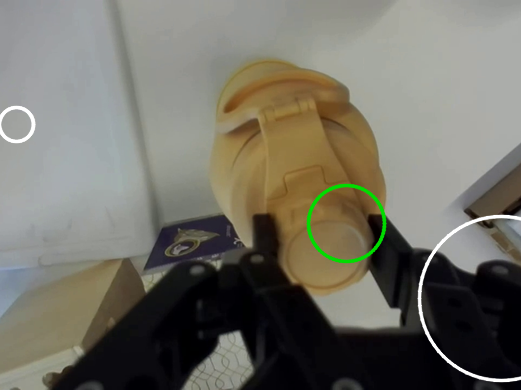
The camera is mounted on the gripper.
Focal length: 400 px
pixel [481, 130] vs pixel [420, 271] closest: pixel [420, 271]
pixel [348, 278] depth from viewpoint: 15.0cm
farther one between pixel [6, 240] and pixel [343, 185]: pixel [6, 240]
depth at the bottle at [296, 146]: 15.2cm
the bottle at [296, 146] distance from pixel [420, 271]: 6.2cm
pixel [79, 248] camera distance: 41.6cm
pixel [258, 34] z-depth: 35.6cm
